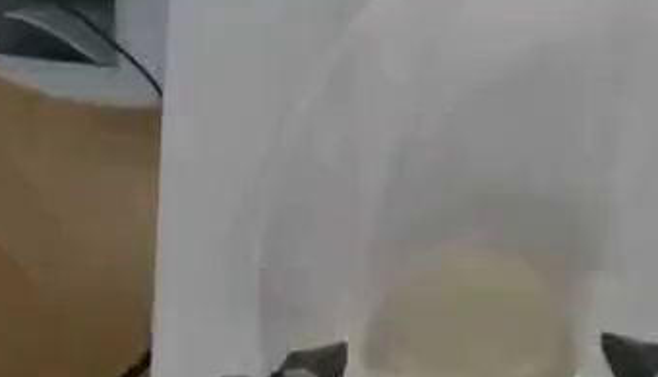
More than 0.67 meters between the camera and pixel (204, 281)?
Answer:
no
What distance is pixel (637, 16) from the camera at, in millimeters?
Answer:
205 millimeters
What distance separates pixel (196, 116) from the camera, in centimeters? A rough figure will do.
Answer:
27 centimeters
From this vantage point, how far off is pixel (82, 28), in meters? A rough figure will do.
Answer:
0.84 meters
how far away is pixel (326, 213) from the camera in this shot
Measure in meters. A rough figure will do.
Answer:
0.24 meters
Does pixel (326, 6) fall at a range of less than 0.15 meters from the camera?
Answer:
no
